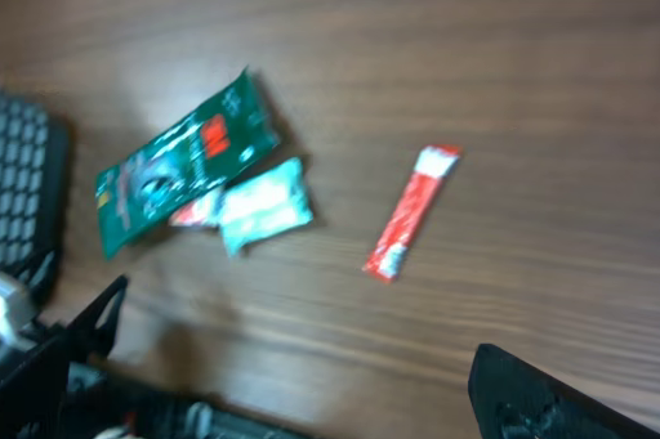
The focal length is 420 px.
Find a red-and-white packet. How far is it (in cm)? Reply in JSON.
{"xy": [440, 155], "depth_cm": 44.1}
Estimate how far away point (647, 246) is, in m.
0.370
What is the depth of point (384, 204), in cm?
46.5
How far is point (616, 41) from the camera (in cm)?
39.4
